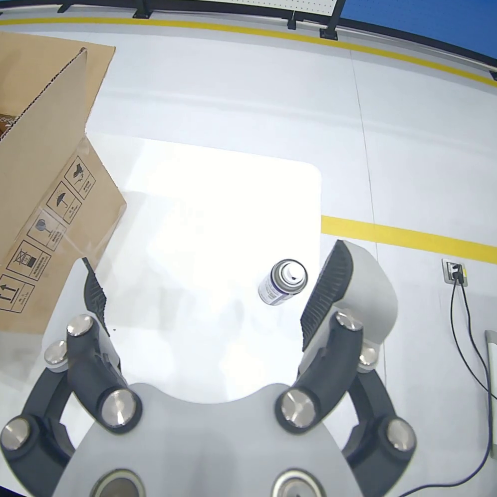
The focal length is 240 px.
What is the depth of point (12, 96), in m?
0.294
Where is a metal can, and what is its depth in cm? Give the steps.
Location: (286, 280)
Edges: (273, 266), (290, 296)
Size in the image = sqrt((290 - 273)**2 + (296 - 266)**2) = 34 px
Physical size ~ 4.0 cm
Depth = focal length * physical size / size in the image = 240 * 4.0 / 34 = 28.2 cm
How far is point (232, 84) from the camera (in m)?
1.579
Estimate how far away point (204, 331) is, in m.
0.351
